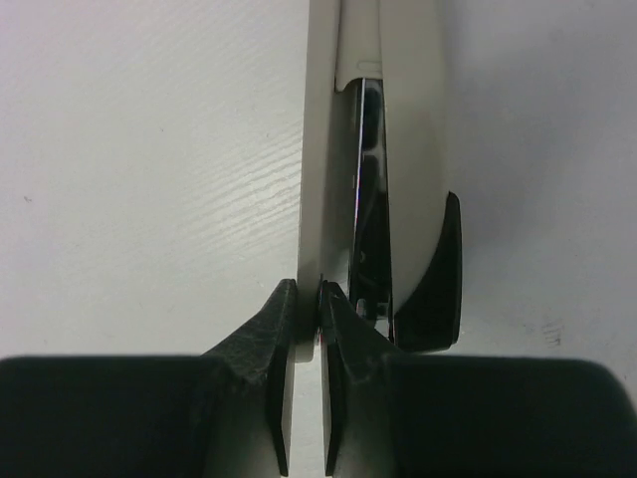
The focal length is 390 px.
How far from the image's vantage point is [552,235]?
0.146m

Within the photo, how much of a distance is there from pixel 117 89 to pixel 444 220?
0.470ft

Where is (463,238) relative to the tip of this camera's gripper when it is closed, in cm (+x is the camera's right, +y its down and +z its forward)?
(6.0, -1.8, 0.4)

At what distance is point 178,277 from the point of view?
0.189 metres

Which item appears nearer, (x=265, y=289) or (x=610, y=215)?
(x=610, y=215)

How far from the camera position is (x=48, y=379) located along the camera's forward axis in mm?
31

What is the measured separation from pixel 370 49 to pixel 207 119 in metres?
0.077

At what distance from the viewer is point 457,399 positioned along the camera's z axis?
0.030m

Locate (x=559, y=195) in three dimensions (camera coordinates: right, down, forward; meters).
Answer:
(0.088, -0.015, 0.141)

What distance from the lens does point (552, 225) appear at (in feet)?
0.474

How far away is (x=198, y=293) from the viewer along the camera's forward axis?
0.623ft

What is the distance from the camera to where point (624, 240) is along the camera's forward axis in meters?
0.141

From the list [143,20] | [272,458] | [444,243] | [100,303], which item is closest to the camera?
[272,458]

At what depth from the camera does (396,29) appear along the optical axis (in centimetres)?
10.9

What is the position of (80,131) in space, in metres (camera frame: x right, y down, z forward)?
(-0.107, -0.048, 0.175)

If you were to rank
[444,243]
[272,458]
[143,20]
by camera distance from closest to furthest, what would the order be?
[272,458] → [444,243] → [143,20]

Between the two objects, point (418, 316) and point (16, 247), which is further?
point (16, 247)

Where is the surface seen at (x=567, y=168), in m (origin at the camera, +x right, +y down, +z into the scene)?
(0.089, -0.024, 0.137)

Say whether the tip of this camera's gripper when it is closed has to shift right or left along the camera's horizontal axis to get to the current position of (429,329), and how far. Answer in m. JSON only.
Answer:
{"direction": "right", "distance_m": 0.040}

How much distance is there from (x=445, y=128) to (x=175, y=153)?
113 mm

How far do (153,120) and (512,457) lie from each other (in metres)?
0.174

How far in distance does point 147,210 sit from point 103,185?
0.081ft

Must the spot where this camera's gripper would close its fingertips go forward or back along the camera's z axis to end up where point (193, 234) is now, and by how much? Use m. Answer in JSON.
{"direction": "forward", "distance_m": 0.030}

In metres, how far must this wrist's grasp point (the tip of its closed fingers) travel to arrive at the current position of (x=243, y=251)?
0.042

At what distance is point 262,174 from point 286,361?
0.330ft

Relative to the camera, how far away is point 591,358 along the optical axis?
0.158 metres

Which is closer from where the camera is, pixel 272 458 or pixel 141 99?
pixel 272 458
